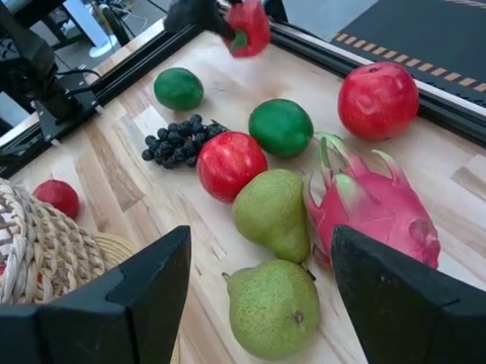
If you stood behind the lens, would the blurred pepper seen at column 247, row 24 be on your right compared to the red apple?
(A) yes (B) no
B
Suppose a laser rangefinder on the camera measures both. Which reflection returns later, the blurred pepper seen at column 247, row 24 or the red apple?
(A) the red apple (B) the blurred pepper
B
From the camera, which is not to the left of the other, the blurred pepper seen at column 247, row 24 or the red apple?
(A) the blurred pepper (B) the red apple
B
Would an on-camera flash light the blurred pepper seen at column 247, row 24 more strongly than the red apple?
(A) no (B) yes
A
